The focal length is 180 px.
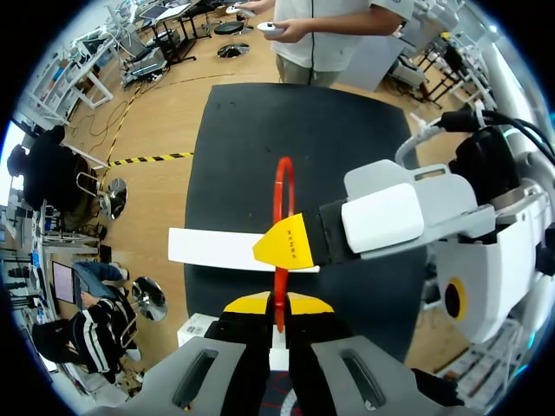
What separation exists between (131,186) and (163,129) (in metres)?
0.565

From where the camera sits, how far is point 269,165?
0.436m

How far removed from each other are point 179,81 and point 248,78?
0.767 m

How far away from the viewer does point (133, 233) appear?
111.7cm

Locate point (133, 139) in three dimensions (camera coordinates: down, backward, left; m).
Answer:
(-0.715, -1.210, 1.411)

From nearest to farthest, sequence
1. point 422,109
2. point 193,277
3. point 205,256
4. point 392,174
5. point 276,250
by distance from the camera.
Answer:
point 392,174 → point 276,250 → point 205,256 → point 193,277 → point 422,109

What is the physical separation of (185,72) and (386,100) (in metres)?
2.172

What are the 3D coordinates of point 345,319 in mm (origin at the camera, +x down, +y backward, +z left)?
(272, -399, -165)

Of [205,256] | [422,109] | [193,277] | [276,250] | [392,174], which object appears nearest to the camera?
[392,174]

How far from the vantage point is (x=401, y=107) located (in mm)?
1433

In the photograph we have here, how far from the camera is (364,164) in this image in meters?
0.455

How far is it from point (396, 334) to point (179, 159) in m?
1.611

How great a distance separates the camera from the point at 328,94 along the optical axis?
0.480 metres

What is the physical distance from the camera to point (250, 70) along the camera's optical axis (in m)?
1.353

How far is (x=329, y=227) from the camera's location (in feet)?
0.256

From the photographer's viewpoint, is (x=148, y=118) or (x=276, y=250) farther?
(x=148, y=118)

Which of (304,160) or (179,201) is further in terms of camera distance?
(179,201)

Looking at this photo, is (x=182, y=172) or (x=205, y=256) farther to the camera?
(x=182, y=172)

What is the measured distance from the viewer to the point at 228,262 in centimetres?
29.5

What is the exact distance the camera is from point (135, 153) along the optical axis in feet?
3.920

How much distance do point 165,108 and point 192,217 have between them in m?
1.586

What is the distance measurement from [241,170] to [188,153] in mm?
1056

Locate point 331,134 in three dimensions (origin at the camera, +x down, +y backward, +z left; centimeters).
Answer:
(-21.9, -45.9, -13.8)
